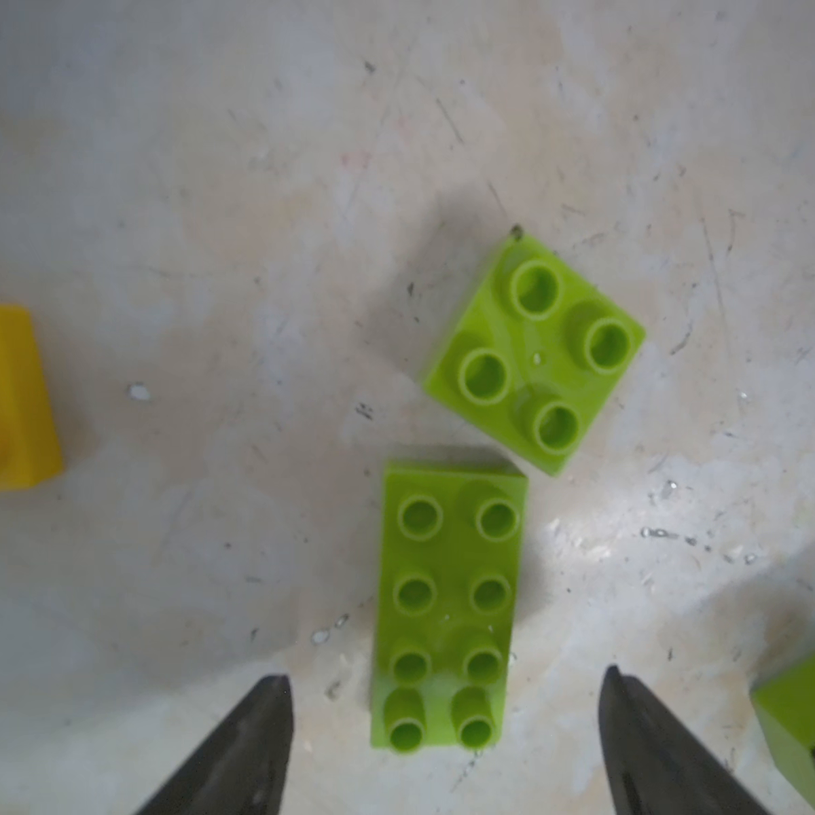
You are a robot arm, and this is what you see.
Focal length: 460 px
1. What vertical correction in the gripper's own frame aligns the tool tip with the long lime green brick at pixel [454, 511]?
Up 3.2 cm.
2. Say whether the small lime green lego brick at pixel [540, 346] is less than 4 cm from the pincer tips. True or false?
False.
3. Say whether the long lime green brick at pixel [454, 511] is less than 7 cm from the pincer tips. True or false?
True.
